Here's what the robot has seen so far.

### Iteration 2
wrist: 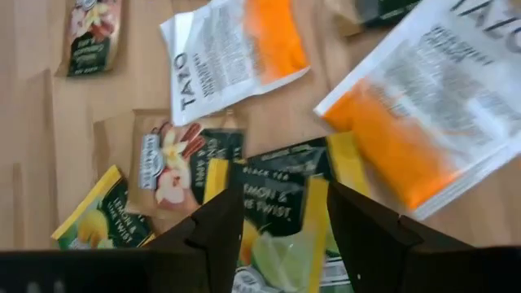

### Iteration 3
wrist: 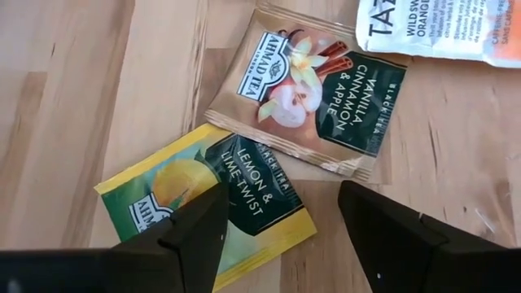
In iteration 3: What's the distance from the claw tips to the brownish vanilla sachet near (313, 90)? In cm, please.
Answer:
4.2 cm
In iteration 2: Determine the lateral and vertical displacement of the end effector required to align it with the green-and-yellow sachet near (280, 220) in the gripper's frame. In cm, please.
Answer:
left 0.3 cm, down 2.1 cm

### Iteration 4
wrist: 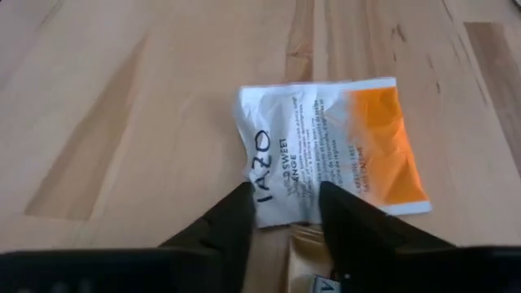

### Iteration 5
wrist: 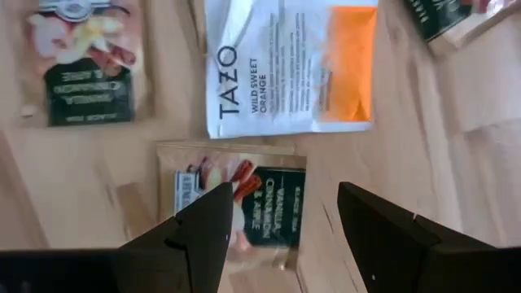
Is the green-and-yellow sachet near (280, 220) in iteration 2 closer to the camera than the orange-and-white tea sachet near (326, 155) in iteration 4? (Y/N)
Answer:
N
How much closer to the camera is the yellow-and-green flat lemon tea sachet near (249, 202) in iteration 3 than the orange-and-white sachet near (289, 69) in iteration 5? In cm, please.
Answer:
2.8 cm
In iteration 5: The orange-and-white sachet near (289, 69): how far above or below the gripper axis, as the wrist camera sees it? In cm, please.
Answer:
up 4.6 cm
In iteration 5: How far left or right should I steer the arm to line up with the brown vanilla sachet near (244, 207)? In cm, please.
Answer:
left 2.1 cm
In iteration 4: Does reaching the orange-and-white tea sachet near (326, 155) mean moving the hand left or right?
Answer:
right
